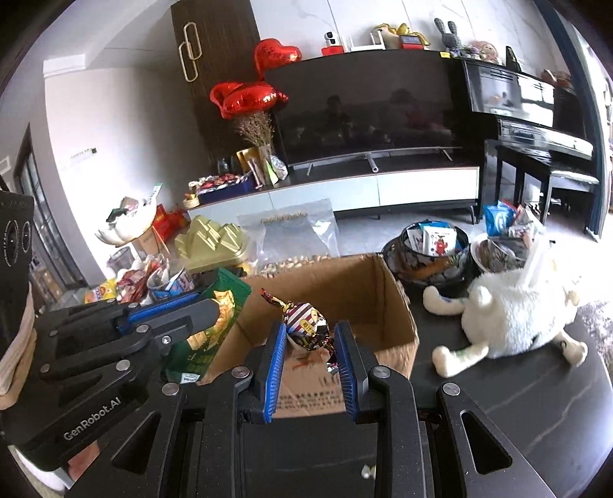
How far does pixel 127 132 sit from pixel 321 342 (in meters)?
3.032

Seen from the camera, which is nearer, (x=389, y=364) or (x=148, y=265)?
(x=389, y=364)

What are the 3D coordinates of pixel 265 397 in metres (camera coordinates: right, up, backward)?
(-0.015, -0.045, -0.070)

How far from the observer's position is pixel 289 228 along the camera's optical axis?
47.4 centimetres

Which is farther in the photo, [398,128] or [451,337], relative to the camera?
[398,128]

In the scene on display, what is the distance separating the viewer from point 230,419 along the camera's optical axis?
5.5 centimetres

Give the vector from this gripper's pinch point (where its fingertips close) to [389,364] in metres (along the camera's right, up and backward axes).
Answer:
(0.071, -0.055, -0.063)

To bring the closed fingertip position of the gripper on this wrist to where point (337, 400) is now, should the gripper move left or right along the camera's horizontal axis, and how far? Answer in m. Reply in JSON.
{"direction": "right", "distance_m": 0.031}

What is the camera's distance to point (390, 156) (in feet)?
4.678

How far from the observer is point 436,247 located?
40.4 centimetres

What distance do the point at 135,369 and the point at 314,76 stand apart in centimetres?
162.0

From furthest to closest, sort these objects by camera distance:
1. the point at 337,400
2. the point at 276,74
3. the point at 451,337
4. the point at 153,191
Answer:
the point at 276,74 → the point at 153,191 → the point at 451,337 → the point at 337,400

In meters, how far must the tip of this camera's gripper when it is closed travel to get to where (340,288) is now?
0.203

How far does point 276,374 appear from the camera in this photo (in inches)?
3.36

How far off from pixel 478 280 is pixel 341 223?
52.52 inches

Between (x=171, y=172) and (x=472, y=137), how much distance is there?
3.240m

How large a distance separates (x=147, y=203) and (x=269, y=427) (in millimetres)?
560

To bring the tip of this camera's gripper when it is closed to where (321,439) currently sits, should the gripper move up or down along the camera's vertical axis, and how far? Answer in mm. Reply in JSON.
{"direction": "down", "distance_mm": 195}

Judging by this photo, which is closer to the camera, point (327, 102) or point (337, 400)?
point (337, 400)

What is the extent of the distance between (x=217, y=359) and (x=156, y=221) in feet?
8.059

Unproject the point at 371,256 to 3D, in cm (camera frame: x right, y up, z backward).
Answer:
(7.9, 1.0, -29.9)

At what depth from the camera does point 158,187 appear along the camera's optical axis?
52.7 centimetres

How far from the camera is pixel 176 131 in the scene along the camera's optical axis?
2555 millimetres

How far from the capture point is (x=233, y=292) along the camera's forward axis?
0.154 metres

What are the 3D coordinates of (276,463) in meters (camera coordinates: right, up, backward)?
(-0.045, -0.263, -0.226)

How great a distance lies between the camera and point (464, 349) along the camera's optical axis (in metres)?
0.298

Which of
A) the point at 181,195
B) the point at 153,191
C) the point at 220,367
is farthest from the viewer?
the point at 181,195
